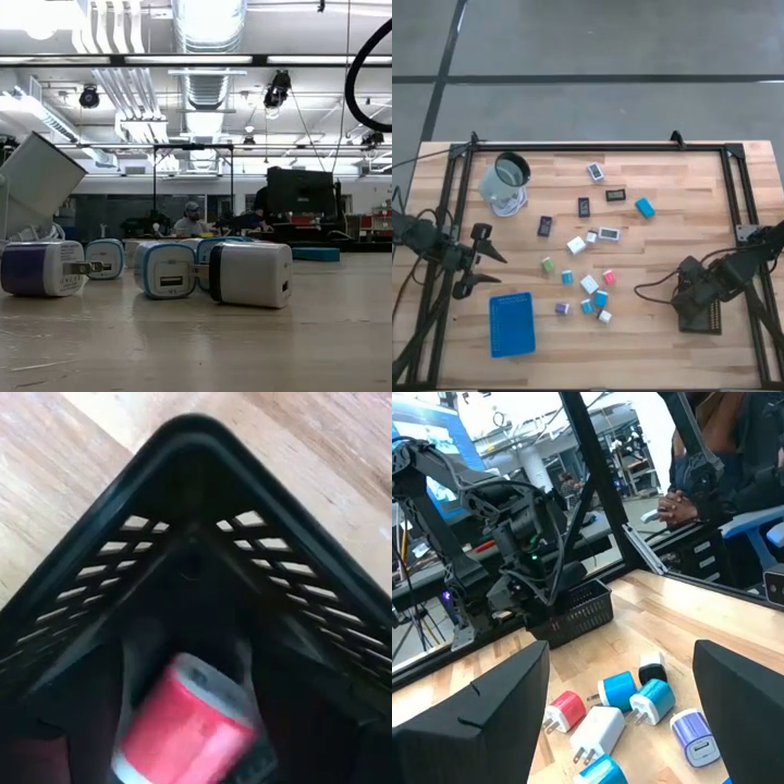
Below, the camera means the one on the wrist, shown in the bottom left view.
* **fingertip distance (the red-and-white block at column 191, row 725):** 0.020m
